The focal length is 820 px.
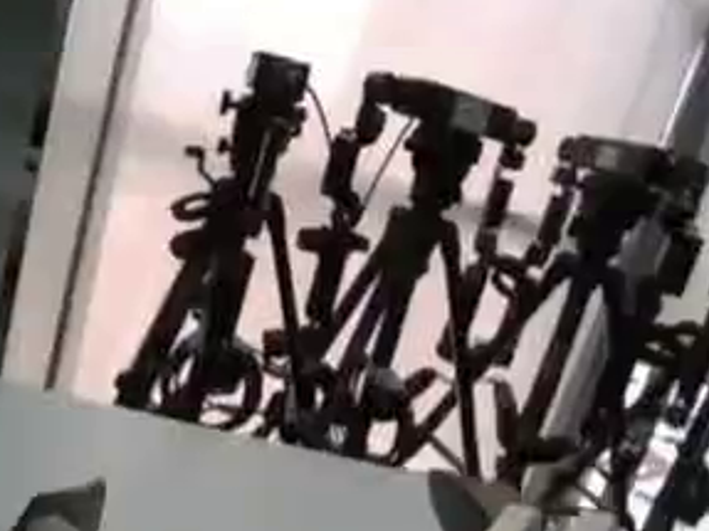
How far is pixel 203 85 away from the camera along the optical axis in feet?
4.907

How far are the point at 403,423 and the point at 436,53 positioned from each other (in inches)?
27.83

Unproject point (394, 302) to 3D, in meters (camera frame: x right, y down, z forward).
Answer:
(0.054, 0.056, 1.221)

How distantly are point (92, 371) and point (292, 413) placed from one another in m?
0.491

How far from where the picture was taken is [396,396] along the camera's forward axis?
1263mm

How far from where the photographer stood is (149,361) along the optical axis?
1.104m

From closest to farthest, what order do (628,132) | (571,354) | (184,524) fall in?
(184,524), (571,354), (628,132)

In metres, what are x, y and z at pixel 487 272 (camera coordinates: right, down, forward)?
(0.206, 0.014, 1.334)

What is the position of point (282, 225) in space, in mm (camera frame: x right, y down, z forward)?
(-103, -54, 1148)

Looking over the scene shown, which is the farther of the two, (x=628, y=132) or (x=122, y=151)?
(x=628, y=132)

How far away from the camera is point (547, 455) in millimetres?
1248

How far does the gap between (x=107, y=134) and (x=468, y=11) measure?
711 millimetres

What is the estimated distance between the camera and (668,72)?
1689mm

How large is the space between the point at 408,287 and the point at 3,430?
83.6 cm

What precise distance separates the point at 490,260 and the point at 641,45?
0.627 metres

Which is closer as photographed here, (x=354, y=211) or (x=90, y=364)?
(x=354, y=211)

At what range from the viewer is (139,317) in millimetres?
1484

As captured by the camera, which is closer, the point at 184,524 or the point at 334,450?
the point at 184,524

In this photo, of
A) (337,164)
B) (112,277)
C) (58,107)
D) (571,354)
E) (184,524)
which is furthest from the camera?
(112,277)

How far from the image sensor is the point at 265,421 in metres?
1.197

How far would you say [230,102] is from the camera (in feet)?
3.677

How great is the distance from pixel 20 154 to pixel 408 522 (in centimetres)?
102.6

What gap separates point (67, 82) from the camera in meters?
0.856
